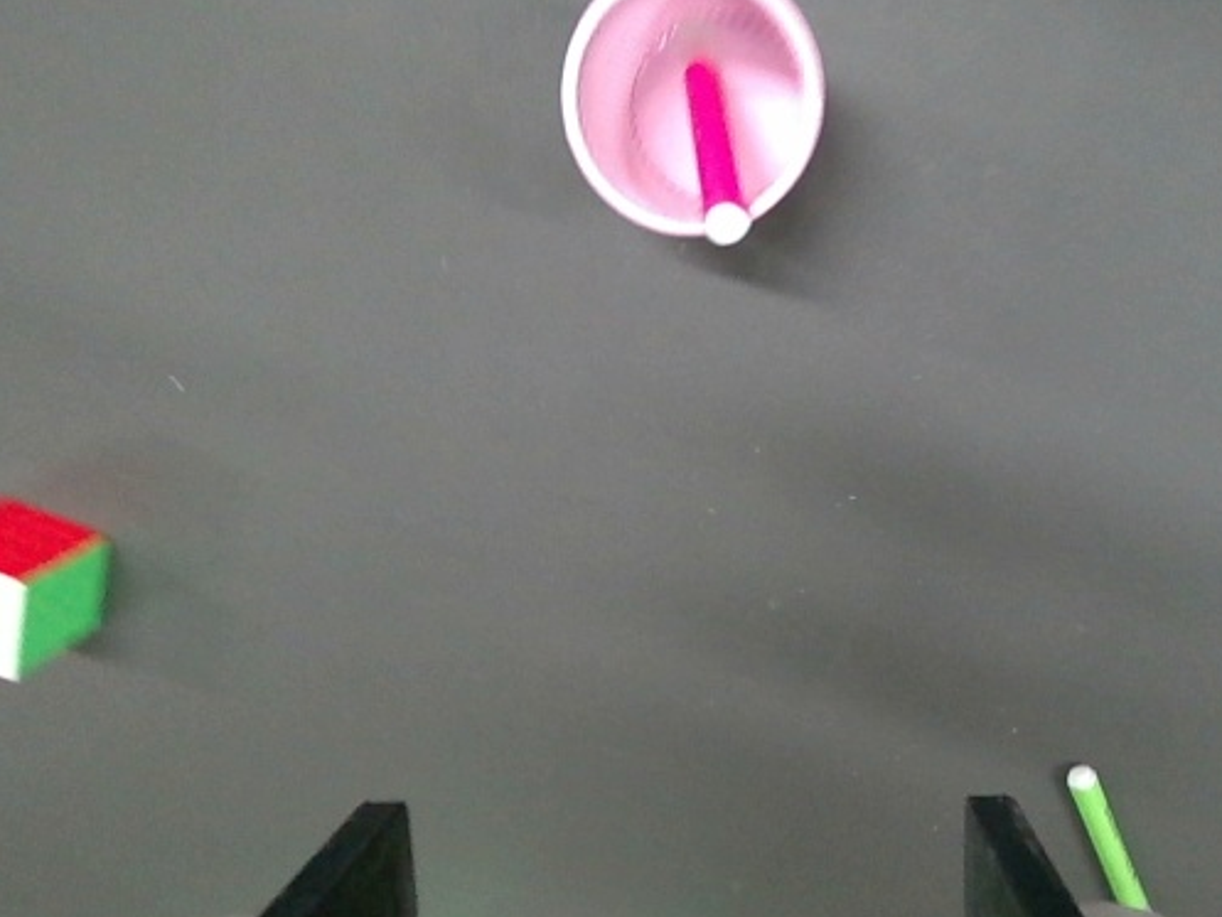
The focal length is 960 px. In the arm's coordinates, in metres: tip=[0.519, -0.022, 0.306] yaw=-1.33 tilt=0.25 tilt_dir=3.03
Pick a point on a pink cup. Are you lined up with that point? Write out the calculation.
Pink cup: at (677, 11)
Where the gripper would land: (785, 427)
Offset right in the image ≈ -0.037 m
Offset up in the image ≈ 0.174 m
Image right, in the arm's axes = (cos(yaw), sin(yaw)) = (cos(-1.33), sin(-1.33)) = (0.238, -0.971)
Image up, in the arm's axes = (-sin(yaw), cos(yaw)) = (0.971, 0.238)
Move = offset right * image right + offset up * image up = -0.037 * (0.238, -0.971) + 0.174 * (0.971, 0.238) = (0.160, 0.077) m
Goal = tip + move = (0.519, -0.022) + (0.160, 0.077) = (0.679, 0.055) m
Distance to move = sqrt(0.160^2 + 0.077^2) = 0.178 m
Lined up (within 0.02 m)? 0.178 >= 0.02, so no
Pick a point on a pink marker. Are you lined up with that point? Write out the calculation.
Pink marker: at (726, 220)
Where the gripper would land: (785, 427)
Offset right in the image ≈ -0.014 m
Offset up in the image ≈ 0.099 m
Image right, in the arm's axes = (cos(yaw), sin(yaw)) = (cos(-1.33), sin(-1.33)) = (0.238, -0.971)
Image up, in the arm's axes = (-sin(yaw), cos(yaw)) = (0.971, 0.238)
Move = offset right * image right + offset up * image up = -0.014 * (0.238, -0.971) + 0.099 * (0.971, 0.238) = (0.093, 0.037) m
Goal = tip + move = (0.519, -0.022) + (0.093, 0.037) = (0.612, 0.015) m
Distance to move = sqrt(0.093^2 + 0.037^2) = 0.100 m
Lined up (within 0.02 m)? 0.100 >= 0.02, so no
